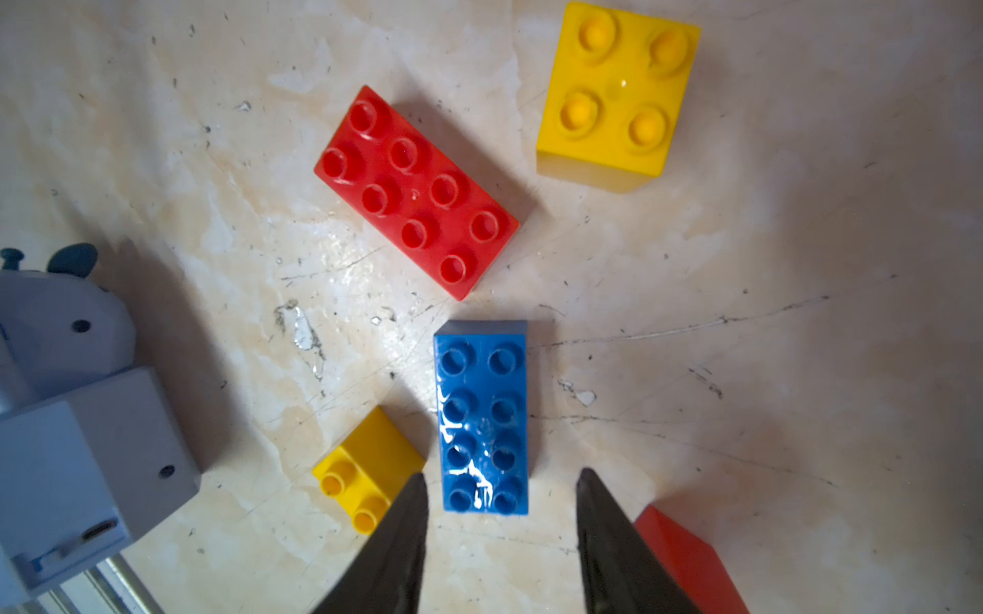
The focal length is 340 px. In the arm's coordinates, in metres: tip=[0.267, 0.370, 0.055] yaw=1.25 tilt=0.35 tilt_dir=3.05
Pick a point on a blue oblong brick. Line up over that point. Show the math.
Blue oblong brick: pixel (482, 421)
Going straight down, the gripper lands at: (502, 450)
Offset right in the image ≈ -0.007 m
Offset up in the image ≈ 0.008 m
Image right, in the arm's axes = (cos(yaw), sin(yaw)) = (cos(1.25), sin(1.25)) = (0.315, 0.949)
Image up, in the arm's axes = (-sin(yaw), cos(yaw)) = (-0.949, 0.315)
Move = offset right * image right + offset up * image up = -0.007 * (0.315, 0.949) + 0.008 * (-0.949, 0.315) = (-0.010, -0.004) m
Target = tip + move = (0.267, 0.370) + (-0.010, -0.004) = (0.257, 0.366) m
Distance to move = sqrt((-0.010)^2 + (-0.004)^2) = 0.011 m
Lined up to begin with (within 0.02 m)? 0.011 < 0.02, so yes
